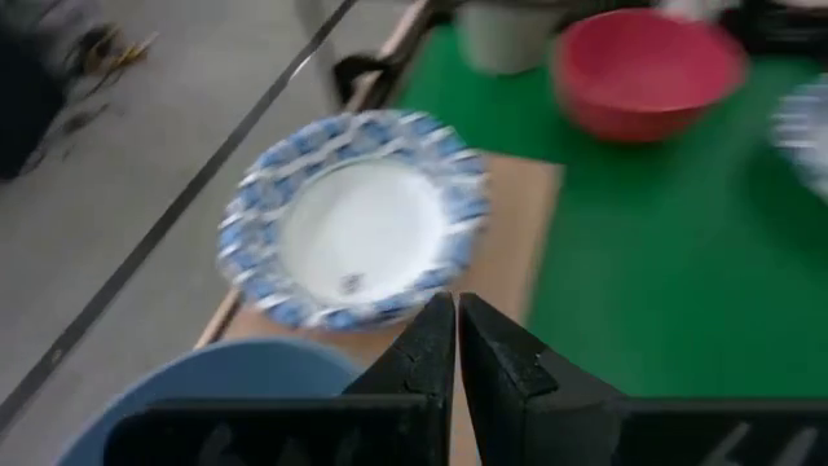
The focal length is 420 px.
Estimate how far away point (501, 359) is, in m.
0.069
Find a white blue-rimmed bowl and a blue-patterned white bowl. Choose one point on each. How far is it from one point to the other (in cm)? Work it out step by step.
White blue-rimmed bowl: pixel (800, 117), depth ≈ 36.8 cm
Blue-patterned white bowl: pixel (357, 212), depth ≈ 33.0 cm
Offset across the image ≈ 39.6 cm
Depth offset = 36.8 − 33.0 = 3.8 cm
Distance = √(offset across the image² + depth offset²) = √(39.6² + 3.8²) = 39.8 cm
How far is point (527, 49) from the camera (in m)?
0.449
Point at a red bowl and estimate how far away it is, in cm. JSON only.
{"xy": [648, 65], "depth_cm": 41.9}
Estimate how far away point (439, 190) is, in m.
0.310
